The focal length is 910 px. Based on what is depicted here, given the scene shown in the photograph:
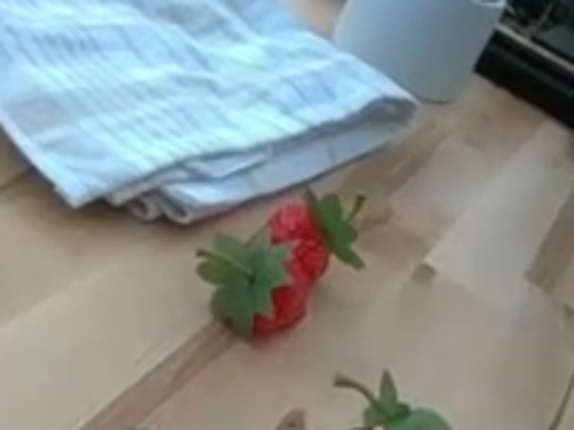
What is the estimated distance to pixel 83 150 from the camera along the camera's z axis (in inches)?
13.89

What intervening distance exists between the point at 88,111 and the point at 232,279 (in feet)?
0.35

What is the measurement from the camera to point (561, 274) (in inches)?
16.50

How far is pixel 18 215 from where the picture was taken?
30.8 centimetres

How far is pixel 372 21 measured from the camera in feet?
1.93

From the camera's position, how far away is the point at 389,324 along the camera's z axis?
333mm

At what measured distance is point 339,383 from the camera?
10.98 inches

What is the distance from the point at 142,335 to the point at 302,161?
0.504 ft

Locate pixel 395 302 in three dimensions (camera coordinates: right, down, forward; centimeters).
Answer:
(4.1, 3.4, 34.7)

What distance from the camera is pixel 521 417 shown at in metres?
0.32

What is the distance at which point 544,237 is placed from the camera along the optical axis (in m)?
0.44

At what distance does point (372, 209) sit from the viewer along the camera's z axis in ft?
1.32

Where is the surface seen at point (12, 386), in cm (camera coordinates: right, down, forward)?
(-7.5, 4.7, 24.5)

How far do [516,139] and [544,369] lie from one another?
22.1cm

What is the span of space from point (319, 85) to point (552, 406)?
0.20 m

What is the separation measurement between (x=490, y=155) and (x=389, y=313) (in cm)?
19.1

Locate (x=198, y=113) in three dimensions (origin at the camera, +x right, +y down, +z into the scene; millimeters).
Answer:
(-38, -43, 403)
